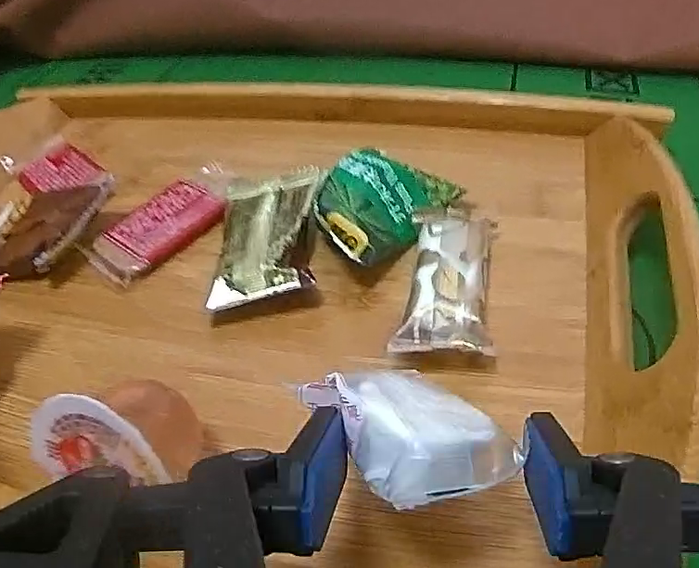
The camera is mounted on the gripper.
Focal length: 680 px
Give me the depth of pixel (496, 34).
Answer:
40.3 cm
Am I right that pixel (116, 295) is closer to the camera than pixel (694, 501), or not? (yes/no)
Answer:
No
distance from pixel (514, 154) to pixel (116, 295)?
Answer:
18.8 cm
